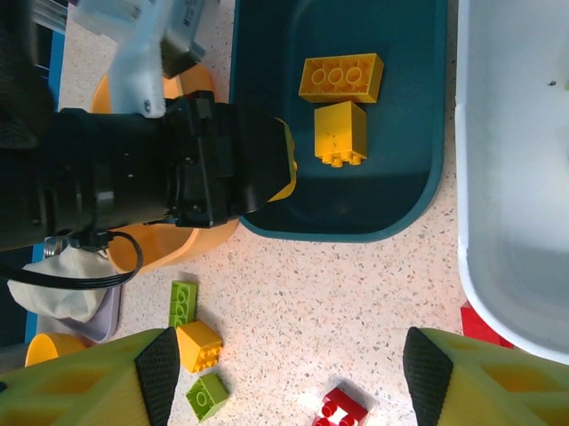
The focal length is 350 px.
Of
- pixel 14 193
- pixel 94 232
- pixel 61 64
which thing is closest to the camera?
pixel 14 193

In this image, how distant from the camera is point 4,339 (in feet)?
2.098

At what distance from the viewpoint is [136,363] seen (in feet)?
0.230

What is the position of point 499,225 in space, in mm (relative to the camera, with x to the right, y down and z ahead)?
(140, 6, 226)

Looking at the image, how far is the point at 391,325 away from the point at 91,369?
0.774 feet

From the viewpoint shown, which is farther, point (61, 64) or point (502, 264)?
point (61, 64)

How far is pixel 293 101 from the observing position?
0.326 metres

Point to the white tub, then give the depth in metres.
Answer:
(516, 177), 0.223 metres

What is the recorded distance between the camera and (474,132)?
20.1 centimetres

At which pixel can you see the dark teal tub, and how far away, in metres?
(356, 222), 0.283 metres

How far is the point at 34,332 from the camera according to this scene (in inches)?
25.68

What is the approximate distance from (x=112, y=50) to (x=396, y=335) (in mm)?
561

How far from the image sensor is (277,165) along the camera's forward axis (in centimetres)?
20.3

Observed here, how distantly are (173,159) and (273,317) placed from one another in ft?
0.680

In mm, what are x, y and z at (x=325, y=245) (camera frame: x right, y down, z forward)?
(35, 25, 302)

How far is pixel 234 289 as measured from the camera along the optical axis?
358 millimetres

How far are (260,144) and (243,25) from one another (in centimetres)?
15.9

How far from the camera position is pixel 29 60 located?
0.351 ft

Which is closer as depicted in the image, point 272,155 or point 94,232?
point 94,232
